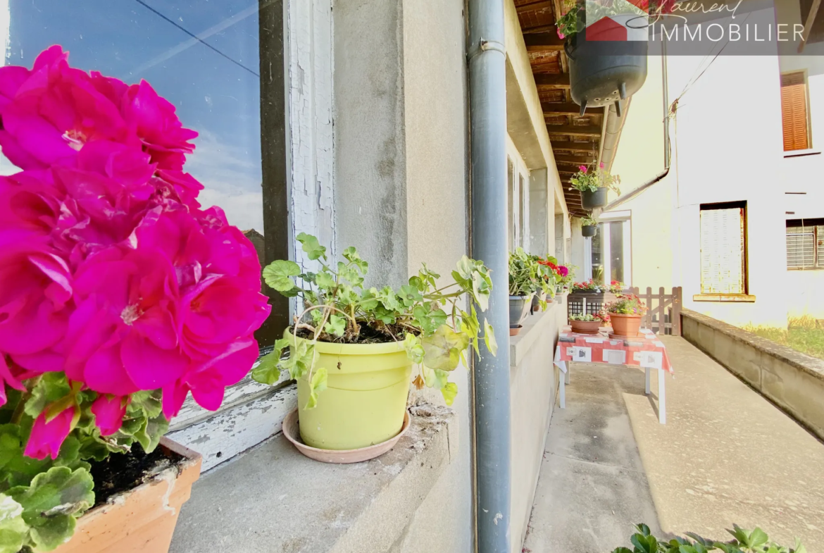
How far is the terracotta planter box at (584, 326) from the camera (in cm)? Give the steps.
Edges: (570, 322), (601, 323)
Physical size: about 34.0 cm
Size in pixels = sqrt((601 - 570)^2 + (323 - 322)^2) = 31 px
Focal length: about 380 px
Distance = focal length * physical size / size in pixels = 380 * 34.0 / 31 = 416.8 cm
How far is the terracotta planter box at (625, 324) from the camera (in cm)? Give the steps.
Edges: (609, 316), (642, 316)
Physical size: about 32.2 cm
Size in pixels = 642 - 609 = 33 px
Distance = focal length * physical size / size in pixels = 380 * 32.2 / 33 = 370.8 cm
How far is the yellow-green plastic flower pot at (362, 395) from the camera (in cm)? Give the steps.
Edges: (297, 389), (409, 389)
Physical size: about 19.7 cm
Size in pixels = 409 - 297 = 112 px
Distance = focal length * physical size / size in pixels = 380 * 19.7 / 112 = 66.8 cm
